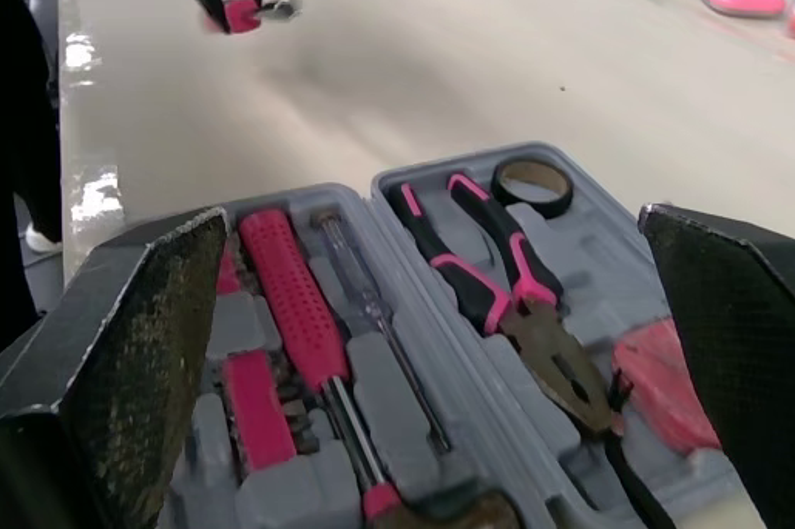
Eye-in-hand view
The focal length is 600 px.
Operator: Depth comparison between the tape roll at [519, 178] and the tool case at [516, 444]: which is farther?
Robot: the tape roll
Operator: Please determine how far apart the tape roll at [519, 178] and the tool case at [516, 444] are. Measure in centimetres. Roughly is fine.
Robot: 16cm
